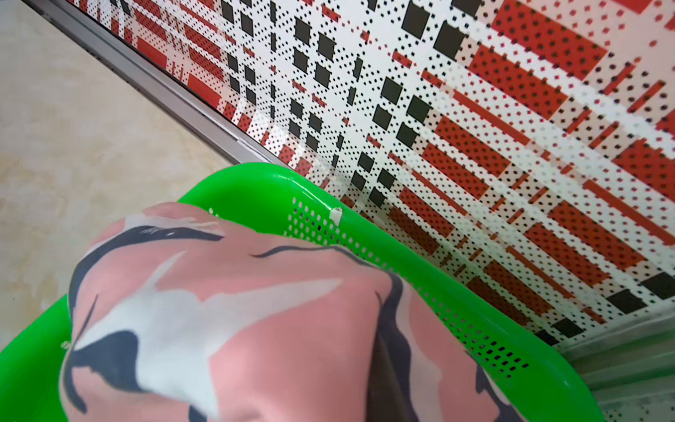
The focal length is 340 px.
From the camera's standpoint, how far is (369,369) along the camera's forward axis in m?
0.07

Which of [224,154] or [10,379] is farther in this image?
[224,154]

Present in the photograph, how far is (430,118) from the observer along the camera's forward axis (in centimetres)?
29.3

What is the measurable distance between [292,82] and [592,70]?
0.930ft

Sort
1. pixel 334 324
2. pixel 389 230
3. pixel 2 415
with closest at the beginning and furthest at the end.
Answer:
pixel 334 324, pixel 2 415, pixel 389 230

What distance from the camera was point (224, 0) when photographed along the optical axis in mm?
360

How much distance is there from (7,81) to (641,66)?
26.90 inches

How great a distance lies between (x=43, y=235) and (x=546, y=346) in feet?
1.61

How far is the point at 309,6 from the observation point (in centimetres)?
29.8

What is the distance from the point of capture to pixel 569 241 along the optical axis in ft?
0.93

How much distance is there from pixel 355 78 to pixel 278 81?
0.12 meters

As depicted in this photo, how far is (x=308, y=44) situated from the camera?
12.90 inches

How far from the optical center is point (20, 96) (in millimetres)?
445

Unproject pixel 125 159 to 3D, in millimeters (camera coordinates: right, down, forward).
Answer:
(-267, -63, 429)

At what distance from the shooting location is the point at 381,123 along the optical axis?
0.33m

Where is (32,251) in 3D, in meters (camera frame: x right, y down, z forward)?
(-0.304, 0.035, 0.351)

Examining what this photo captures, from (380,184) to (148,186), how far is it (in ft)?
0.92

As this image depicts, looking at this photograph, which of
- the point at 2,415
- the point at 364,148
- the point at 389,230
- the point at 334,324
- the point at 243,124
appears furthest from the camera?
the point at 243,124

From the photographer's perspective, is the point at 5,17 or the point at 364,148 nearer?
the point at 364,148

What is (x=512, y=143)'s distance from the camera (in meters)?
0.26

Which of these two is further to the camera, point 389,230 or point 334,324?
point 389,230

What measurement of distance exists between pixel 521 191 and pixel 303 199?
0.636 feet

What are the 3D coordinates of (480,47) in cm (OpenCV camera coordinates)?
(10.5, -11.1, 22.9)
